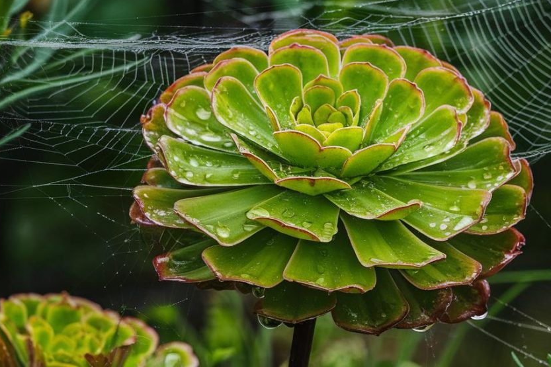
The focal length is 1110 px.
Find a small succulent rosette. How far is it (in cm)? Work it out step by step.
Pixel: (333, 182)
Opposite edges: (153, 151), (521, 214)
Size in pixels = √((521 - 153)² + (214 - 151)²) = 373 px
Actual size ≈ 15.7 cm
Depth = focal length · actual size / size in pixels = 1110 · 15.7 / 373 = 46.7 cm
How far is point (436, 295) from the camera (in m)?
0.446
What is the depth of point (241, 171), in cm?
47.6
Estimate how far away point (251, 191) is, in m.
0.471
